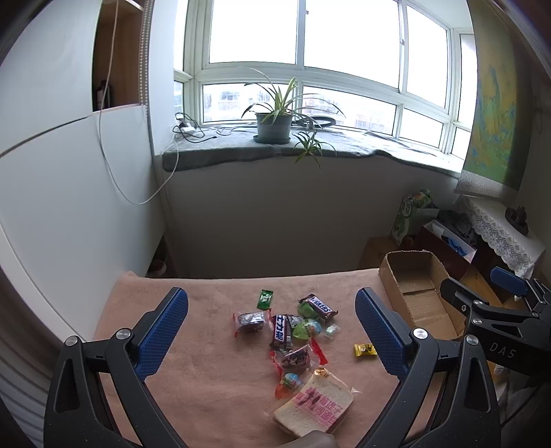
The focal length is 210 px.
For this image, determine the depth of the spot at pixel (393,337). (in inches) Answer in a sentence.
It's roughly 2.7 inches from the lens.

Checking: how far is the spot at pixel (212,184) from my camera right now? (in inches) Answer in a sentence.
It's roughly 30.0 inches from the lens.

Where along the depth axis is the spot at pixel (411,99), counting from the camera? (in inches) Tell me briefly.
Looks like 49.4 inches.

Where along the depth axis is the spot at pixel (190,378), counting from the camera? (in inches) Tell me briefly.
10.6 inches.

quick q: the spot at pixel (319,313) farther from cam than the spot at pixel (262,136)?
no

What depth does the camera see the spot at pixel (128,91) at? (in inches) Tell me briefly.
Looks like 18.9 inches.

